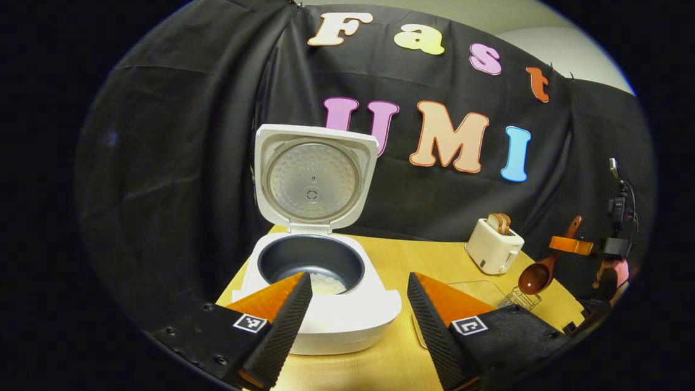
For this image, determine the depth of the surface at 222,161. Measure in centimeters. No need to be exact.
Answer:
60 cm.
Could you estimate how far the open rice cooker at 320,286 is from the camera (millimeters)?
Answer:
394 mm.
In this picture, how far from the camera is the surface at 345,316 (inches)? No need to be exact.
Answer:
8 in.
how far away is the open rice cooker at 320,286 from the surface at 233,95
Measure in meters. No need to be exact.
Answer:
0.74 m.
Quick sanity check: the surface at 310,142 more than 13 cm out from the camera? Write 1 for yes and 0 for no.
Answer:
1
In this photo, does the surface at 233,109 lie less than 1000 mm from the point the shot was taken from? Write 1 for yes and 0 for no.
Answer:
1
